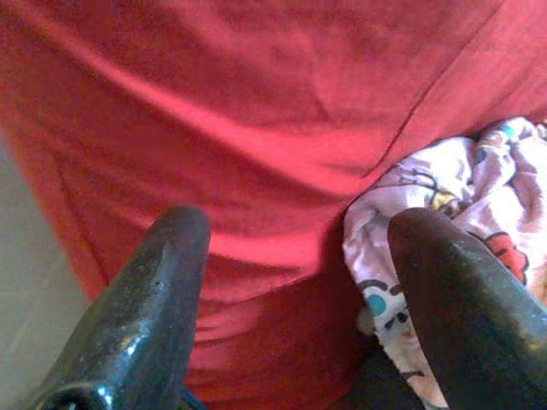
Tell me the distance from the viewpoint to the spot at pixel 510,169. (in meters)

0.437 m

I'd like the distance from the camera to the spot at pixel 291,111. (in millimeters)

189 mm

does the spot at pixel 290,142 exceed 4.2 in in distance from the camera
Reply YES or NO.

YES

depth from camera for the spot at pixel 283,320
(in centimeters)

47.1 cm

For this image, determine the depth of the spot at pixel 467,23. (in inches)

8.0 in

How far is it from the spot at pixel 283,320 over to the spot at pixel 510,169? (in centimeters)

36.0 cm

